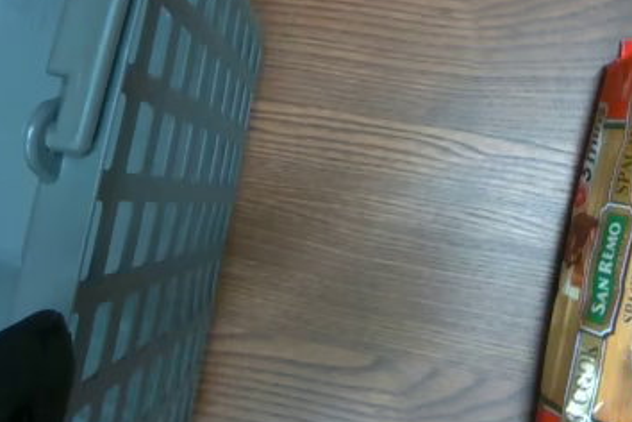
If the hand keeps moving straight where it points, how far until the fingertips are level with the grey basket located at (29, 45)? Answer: 35.9 cm
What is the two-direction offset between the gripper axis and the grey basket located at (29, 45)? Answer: Left 26.1 cm, down 5.8 cm
